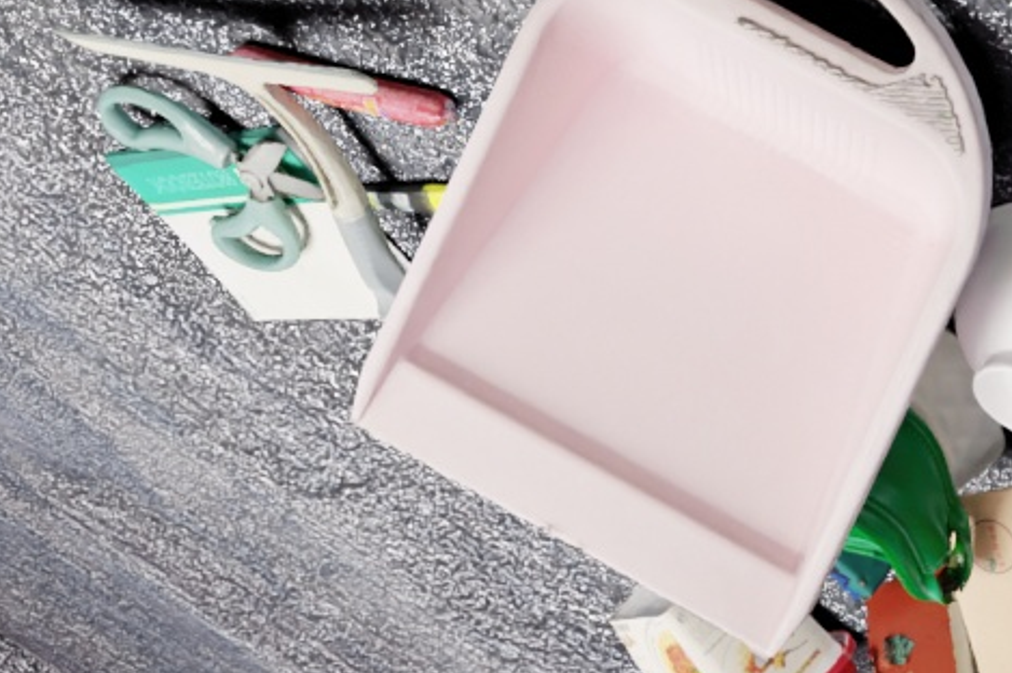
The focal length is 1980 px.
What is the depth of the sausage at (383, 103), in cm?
101.1
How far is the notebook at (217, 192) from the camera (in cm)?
120.5
